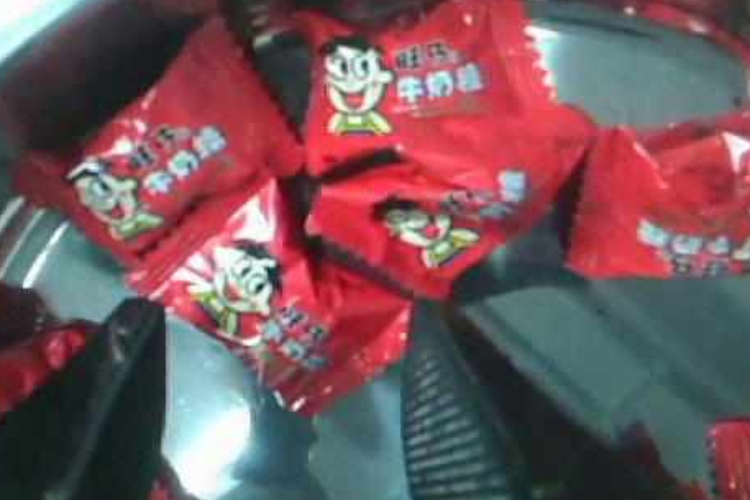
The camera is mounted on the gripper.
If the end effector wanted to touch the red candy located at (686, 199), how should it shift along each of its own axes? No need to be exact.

Right 6 cm, up 2 cm, forward 1 cm.

